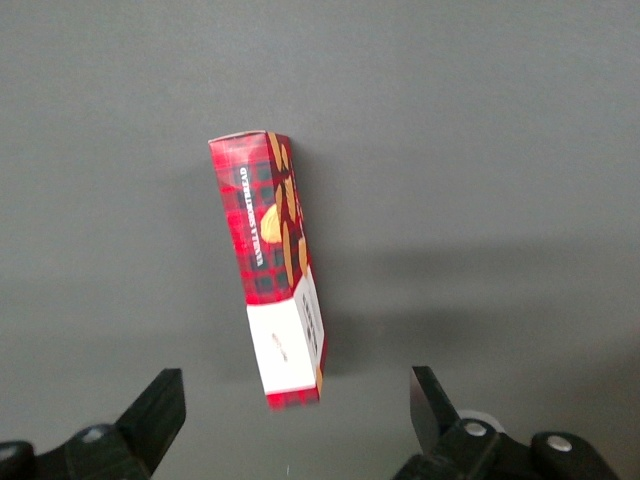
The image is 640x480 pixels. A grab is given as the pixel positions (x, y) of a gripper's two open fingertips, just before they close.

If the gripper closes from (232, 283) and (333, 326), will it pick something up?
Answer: Yes

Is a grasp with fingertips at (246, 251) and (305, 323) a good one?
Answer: No

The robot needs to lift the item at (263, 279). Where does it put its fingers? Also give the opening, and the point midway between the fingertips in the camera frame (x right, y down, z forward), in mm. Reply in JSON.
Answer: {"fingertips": [[225, 290], [326, 274]], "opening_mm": 81, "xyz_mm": [-37, 29, 305]}

